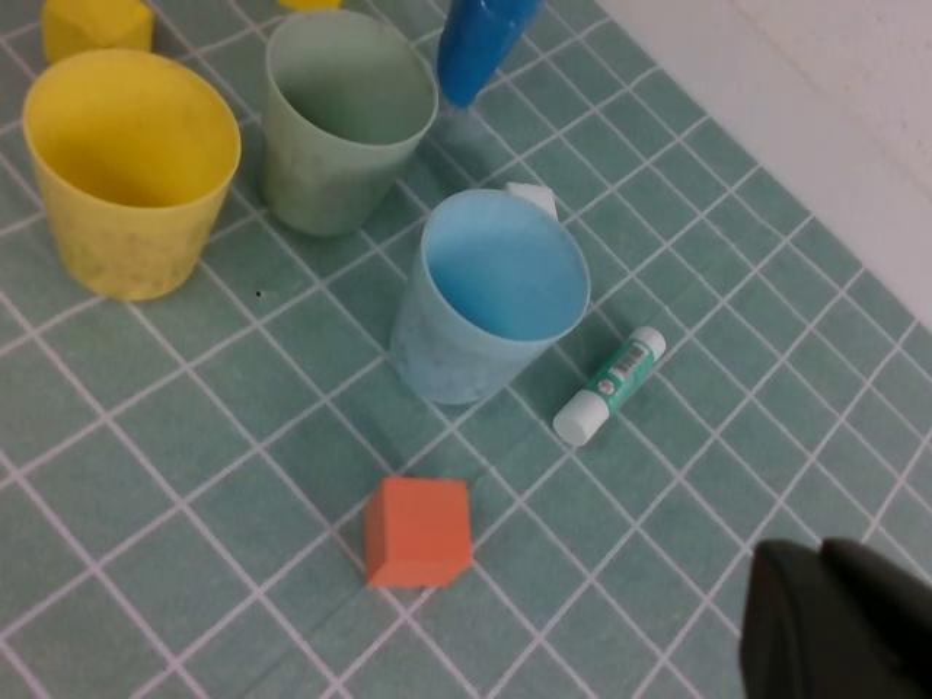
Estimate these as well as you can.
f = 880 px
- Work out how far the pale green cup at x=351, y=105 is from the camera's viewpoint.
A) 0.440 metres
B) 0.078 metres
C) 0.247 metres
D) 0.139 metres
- A
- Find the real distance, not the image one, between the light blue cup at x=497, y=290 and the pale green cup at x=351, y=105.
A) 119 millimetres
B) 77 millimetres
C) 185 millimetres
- A
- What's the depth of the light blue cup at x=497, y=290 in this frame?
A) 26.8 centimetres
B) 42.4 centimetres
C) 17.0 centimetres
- B
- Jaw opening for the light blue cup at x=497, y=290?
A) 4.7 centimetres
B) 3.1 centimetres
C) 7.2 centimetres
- C
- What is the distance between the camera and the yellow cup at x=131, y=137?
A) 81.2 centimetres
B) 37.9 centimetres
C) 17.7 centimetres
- B
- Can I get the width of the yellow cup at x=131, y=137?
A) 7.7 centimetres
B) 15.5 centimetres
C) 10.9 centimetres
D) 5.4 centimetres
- A
